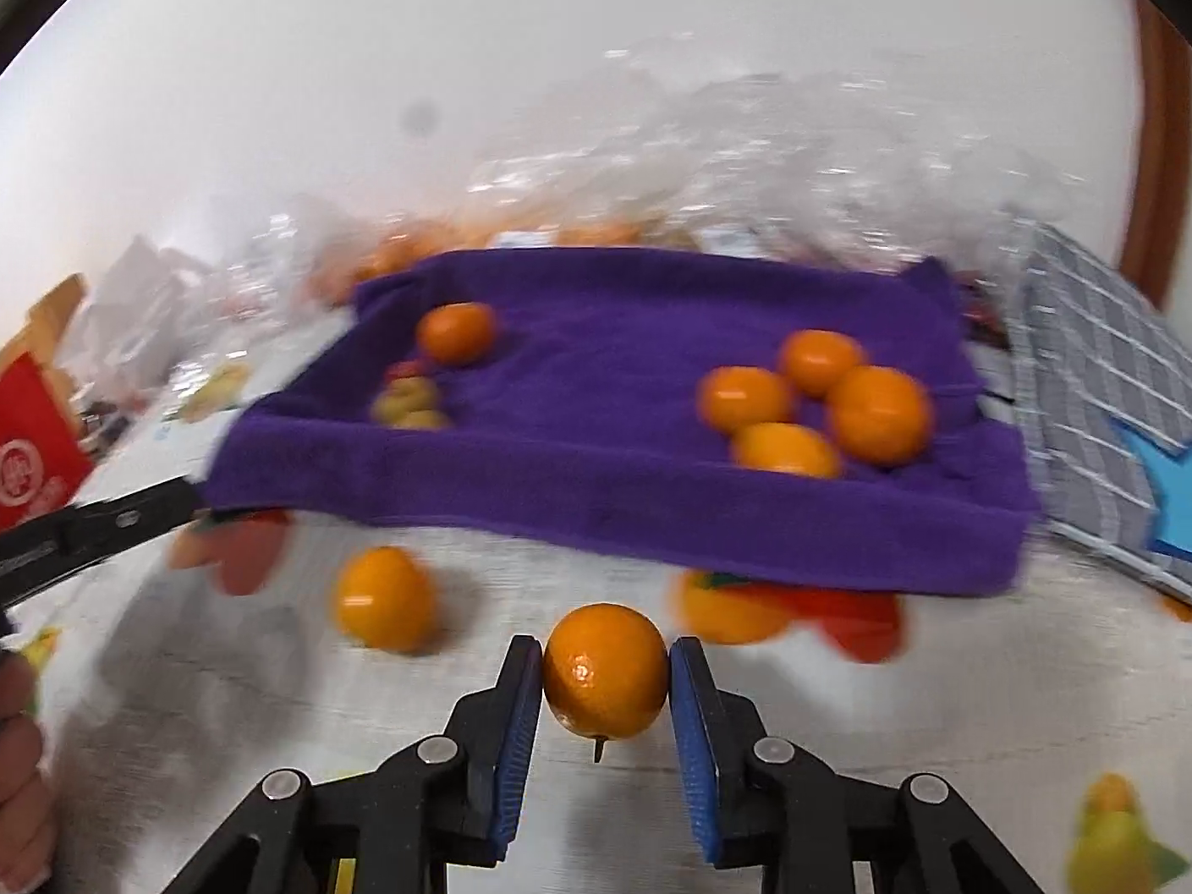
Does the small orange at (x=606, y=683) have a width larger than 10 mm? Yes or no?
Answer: Yes
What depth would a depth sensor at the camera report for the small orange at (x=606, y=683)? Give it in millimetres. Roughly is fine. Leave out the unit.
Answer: 102
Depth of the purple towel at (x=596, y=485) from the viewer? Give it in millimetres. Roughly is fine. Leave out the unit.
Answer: 169
